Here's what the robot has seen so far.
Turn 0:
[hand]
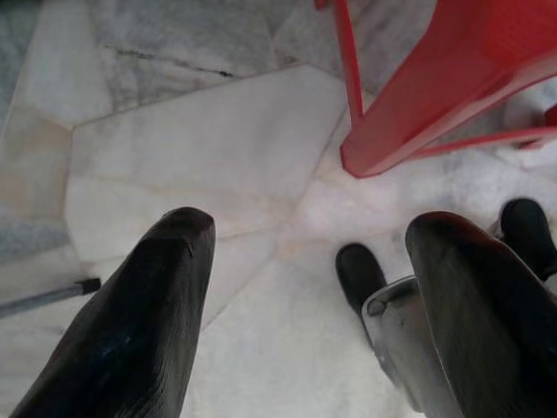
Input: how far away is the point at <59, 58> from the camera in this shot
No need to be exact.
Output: 67 centimeters
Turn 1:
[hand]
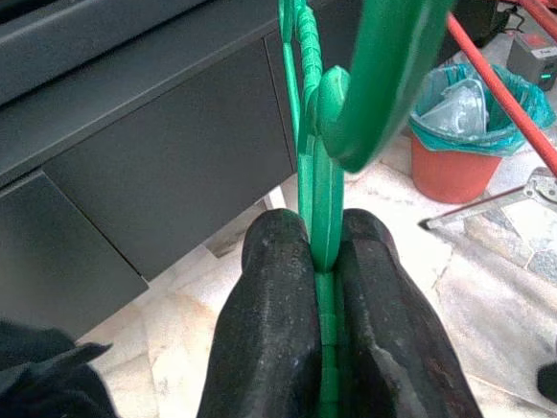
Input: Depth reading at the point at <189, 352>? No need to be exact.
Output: 86 centimeters
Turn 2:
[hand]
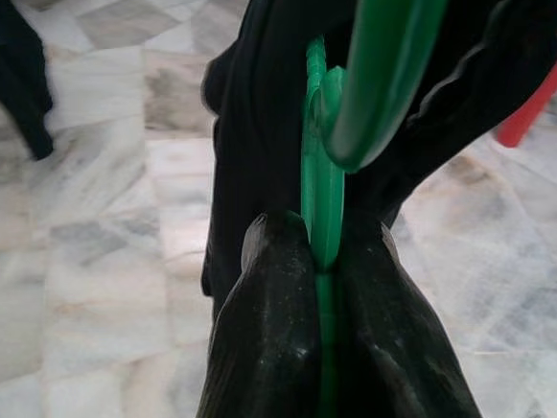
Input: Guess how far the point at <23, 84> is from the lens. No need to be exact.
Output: 94 centimeters
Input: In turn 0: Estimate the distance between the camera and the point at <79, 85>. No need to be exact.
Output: 67 centimeters
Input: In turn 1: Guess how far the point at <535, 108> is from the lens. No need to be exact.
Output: 77 centimeters
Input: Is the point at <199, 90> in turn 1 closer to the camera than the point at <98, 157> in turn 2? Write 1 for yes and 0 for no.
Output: 1
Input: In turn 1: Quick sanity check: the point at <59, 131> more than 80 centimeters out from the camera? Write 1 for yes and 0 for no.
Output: 0
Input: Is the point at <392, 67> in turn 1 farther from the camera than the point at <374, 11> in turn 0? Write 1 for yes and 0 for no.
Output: 0
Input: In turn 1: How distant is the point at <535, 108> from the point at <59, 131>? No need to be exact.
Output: 85 centimeters
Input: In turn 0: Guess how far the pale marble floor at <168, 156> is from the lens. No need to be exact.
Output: 66 centimeters
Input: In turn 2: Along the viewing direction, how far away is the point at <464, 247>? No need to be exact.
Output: 96 centimeters
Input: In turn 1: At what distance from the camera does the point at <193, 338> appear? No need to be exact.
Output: 88 centimeters
